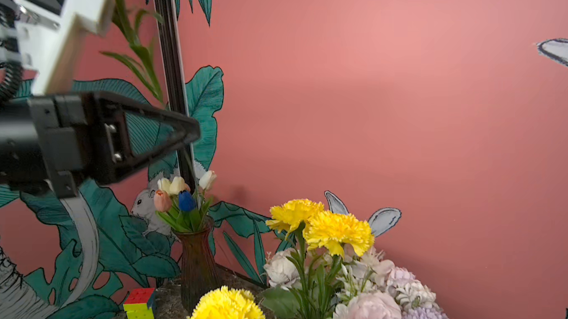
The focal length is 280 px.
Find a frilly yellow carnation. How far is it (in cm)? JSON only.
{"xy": [296, 211], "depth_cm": 32.9}
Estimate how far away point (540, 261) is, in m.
0.456
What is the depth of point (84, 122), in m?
0.183
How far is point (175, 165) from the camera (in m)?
0.852
